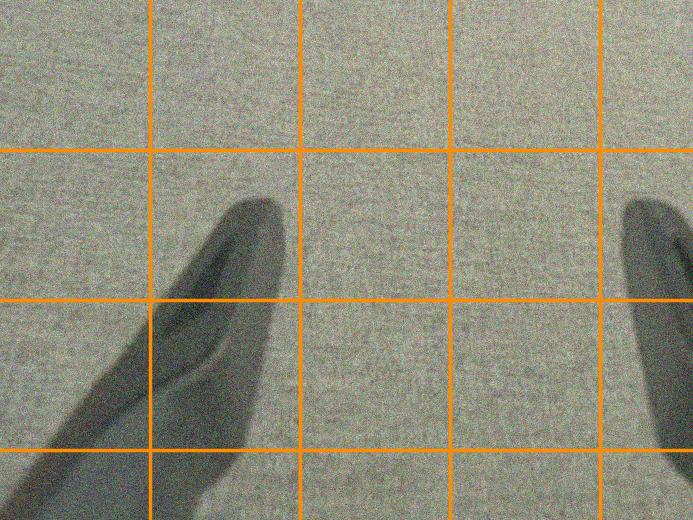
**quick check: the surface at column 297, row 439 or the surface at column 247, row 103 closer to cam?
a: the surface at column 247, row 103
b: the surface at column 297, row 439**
b

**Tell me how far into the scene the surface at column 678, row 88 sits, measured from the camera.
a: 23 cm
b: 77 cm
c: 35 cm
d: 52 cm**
a

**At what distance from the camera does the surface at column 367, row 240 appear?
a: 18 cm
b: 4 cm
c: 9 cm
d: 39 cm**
a

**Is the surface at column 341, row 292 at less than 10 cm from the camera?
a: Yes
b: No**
b

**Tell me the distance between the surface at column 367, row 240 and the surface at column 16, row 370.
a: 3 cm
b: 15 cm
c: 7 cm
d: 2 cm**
c

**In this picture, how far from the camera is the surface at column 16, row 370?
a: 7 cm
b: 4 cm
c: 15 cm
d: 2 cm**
c

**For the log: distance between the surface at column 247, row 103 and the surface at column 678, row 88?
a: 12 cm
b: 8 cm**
a

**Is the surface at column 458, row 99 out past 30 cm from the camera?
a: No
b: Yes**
a

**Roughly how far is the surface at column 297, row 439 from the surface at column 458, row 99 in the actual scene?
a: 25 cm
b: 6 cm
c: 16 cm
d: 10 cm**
d

